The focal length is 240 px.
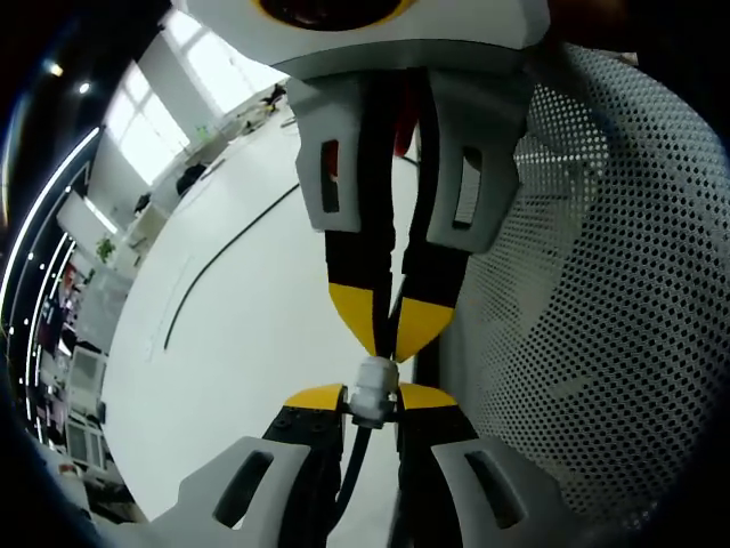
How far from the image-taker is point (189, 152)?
2065mm

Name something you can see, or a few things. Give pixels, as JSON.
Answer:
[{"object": "white cable gland", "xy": [373, 386]}]

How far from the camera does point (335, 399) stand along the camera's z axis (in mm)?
88

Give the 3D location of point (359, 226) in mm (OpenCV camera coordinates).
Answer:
(-3, -16, 76)

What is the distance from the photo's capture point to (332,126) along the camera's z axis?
0.06 m

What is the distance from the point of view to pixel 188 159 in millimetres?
2001

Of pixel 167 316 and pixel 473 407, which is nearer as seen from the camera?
pixel 473 407

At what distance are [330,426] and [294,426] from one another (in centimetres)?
1.2

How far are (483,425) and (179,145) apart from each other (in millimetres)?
3638

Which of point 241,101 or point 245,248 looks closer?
point 245,248

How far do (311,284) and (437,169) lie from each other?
0.26 meters

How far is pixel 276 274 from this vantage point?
13.04 inches

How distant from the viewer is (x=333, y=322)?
0.842ft

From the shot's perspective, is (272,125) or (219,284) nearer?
(219,284)

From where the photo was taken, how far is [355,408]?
0.09 m

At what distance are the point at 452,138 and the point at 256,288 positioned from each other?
34.0cm

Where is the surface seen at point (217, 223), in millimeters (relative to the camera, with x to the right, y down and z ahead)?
(-392, -136, 526)

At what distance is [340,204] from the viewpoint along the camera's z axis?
0.07 m
